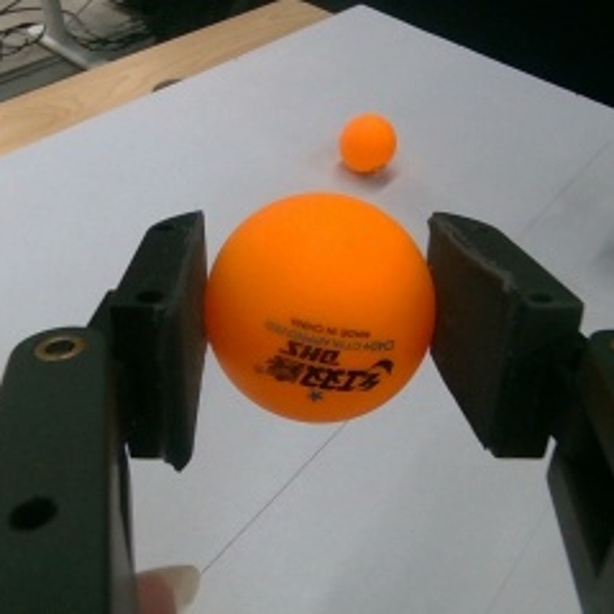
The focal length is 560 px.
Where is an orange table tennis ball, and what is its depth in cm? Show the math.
Position in the image: (369, 141)
Endpoints: (368, 113), (368, 172)
Apparent size = 172 − 113 = 59 px
Real size ≈ 3.9 cm
Distance from the camera = focal length × real size / apparent size = 560 × 3.9 / 59 = 37.0 cm
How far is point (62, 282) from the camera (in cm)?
31.2
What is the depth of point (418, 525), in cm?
23.8
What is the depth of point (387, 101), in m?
0.48
